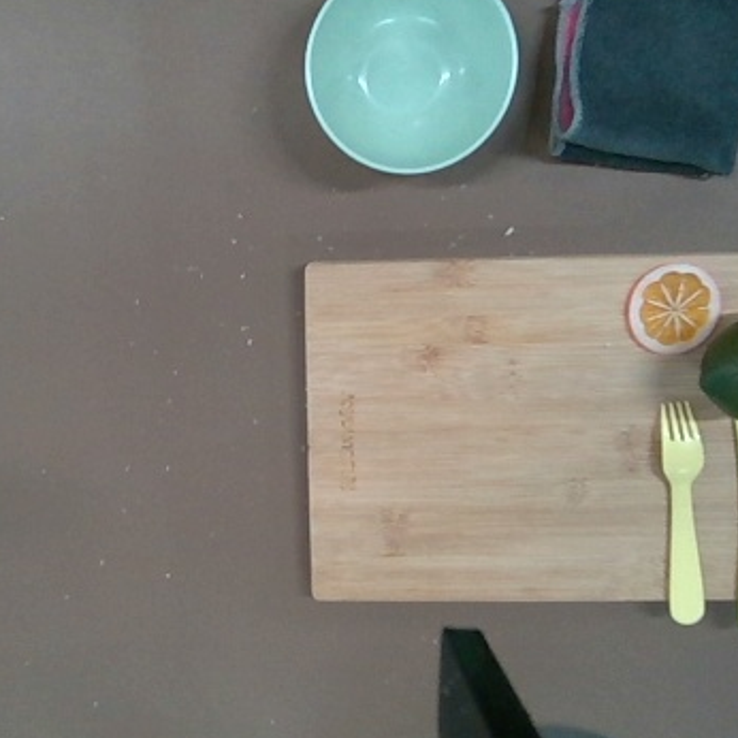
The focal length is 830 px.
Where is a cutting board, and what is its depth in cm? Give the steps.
Location: (483, 395)
Endpoints: (568, 259), (568, 600)
Span in pixels = 600 − 259 = 341 px
Real span ≈ 23.6 cm
Depth = focal length × real span / span in pixels = 830 × 23.6 / 341 = 57.4 cm
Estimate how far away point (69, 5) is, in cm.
52.8
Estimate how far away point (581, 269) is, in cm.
52.2
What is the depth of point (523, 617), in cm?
58.9
